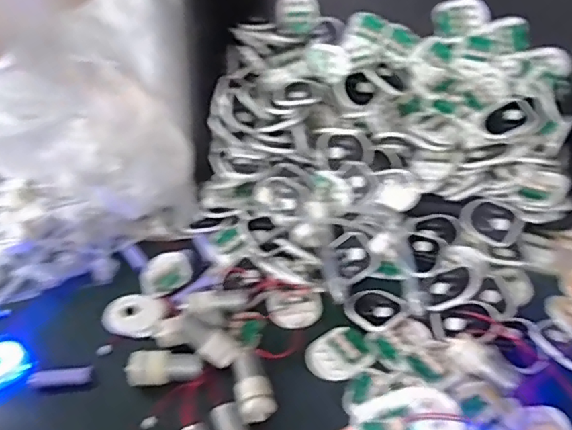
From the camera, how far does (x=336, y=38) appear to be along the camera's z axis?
2.368 feet

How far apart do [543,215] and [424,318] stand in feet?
0.617

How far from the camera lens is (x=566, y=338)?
1.668 ft

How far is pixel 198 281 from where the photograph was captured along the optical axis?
567 mm

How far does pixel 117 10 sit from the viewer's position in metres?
0.763

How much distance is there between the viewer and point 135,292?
575mm

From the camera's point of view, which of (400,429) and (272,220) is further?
(272,220)

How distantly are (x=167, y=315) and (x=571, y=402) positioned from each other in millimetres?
380

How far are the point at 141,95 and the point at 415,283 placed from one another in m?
0.397

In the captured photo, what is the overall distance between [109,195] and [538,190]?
0.478 metres

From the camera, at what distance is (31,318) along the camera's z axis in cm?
54.7

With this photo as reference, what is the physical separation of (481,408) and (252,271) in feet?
0.841

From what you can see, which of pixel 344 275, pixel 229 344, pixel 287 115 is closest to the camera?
pixel 229 344

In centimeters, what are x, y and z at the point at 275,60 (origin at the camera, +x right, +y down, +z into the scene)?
(-1.4, -20.3, 69.6)

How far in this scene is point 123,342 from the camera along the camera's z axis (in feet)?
1.716

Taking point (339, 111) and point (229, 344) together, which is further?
point (339, 111)

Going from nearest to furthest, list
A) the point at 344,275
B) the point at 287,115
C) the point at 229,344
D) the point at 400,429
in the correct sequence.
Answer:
1. the point at 400,429
2. the point at 229,344
3. the point at 344,275
4. the point at 287,115

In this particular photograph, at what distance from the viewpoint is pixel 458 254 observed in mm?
589

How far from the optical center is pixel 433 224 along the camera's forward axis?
619mm

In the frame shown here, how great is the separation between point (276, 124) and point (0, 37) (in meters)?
0.845

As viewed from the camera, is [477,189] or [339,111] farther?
[339,111]

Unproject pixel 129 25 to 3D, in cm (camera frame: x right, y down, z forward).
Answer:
(-21.3, -25.9, 72.3)

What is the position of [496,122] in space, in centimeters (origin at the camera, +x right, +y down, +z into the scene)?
(24.9, -10.9, 62.8)
